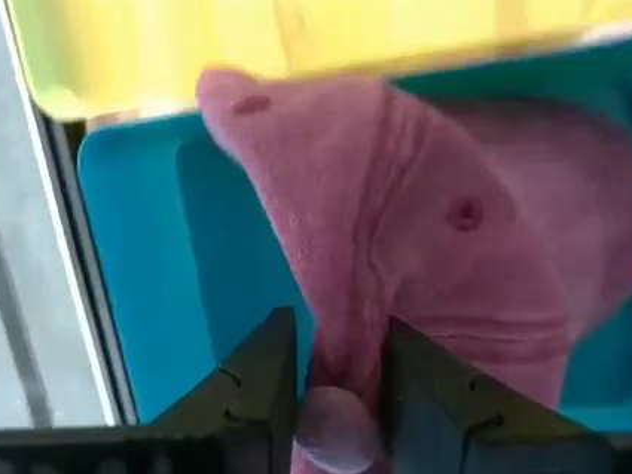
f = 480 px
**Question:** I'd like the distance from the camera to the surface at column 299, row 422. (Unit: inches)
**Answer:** About 3.5 inches

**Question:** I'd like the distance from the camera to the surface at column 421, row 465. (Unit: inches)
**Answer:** About 2.9 inches

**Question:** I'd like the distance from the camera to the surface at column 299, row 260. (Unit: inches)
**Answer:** About 3.9 inches

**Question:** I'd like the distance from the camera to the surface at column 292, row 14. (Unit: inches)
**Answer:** About 9.3 inches

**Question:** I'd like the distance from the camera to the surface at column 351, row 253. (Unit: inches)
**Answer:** About 3.9 inches

